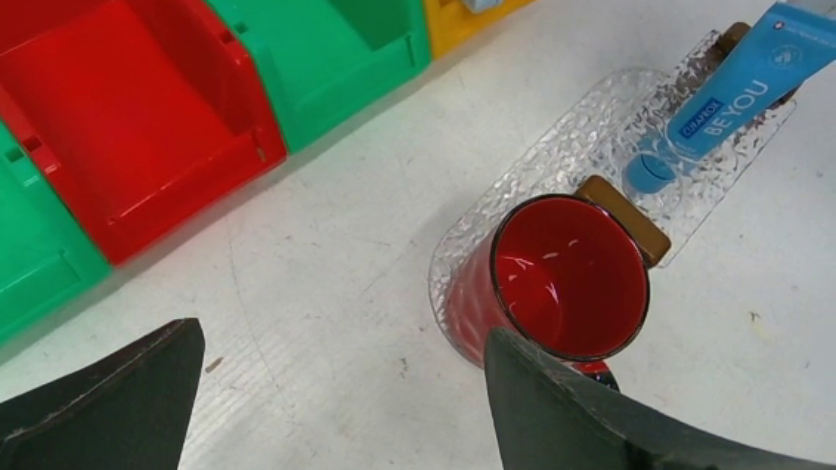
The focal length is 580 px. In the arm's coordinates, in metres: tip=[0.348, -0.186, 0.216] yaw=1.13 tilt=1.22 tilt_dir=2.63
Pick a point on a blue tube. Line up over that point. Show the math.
Blue tube: at (792, 43)
Where the gripper would land: (293, 409)
Offset right in the picture ≈ 0.224 m
Offset up in the picture ≈ 0.164 m
Picture right, in the arm's axes = (cos(yaw), sin(yaw)) = (cos(1.13), sin(1.13)) = (0.427, 0.904)
Picture up, in the arm's axes = (-sin(yaw), cos(yaw)) = (-0.904, 0.427)
Move = offset right · picture right + offset up · picture up = 0.224 · (0.427, 0.904) + 0.164 · (-0.904, 0.427) = (-0.053, 0.273) m
Goal = tip + move = (0.348, -0.186) + (-0.053, 0.273) = (0.295, 0.087) m
Distance to move = √((-0.053)² + 0.273²) = 0.278 m
Lined up already (within 0.02 m)? 0.278 ≥ 0.02, so no
